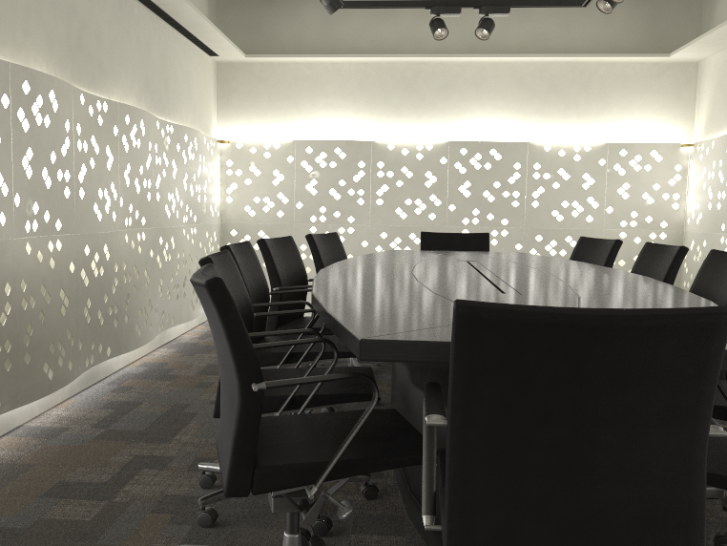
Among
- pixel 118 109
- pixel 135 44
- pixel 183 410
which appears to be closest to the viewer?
pixel 183 410

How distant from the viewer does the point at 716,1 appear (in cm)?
624

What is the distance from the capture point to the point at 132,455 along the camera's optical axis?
2.97 meters

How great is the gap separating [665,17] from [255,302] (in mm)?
4756

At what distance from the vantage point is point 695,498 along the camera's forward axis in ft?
4.45

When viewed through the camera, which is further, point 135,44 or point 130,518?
point 135,44

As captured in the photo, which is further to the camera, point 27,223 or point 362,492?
point 27,223

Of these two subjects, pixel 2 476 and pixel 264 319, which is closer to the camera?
pixel 2 476

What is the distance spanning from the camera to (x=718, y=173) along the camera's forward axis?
5868 mm

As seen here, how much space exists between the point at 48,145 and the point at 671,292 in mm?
2447

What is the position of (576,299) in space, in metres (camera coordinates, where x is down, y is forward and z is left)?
(0.07, 2.32, -0.58)

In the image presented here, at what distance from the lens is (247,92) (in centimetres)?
676

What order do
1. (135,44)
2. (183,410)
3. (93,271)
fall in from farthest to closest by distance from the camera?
(135,44) > (93,271) > (183,410)

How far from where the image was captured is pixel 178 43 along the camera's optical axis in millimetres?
5639

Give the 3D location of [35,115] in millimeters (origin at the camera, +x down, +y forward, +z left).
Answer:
(-618, 3307, 1292)

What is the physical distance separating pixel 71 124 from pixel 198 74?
104 inches

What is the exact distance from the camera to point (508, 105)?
668 cm

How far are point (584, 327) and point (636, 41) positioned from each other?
232 inches

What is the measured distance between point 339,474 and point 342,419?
1.00ft

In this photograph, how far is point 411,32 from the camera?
6670 millimetres

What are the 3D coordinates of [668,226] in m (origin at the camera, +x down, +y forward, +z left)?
(-0.35, 6.56, -2.31)

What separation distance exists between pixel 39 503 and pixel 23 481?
23 centimetres

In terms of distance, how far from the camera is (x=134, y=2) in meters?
4.70
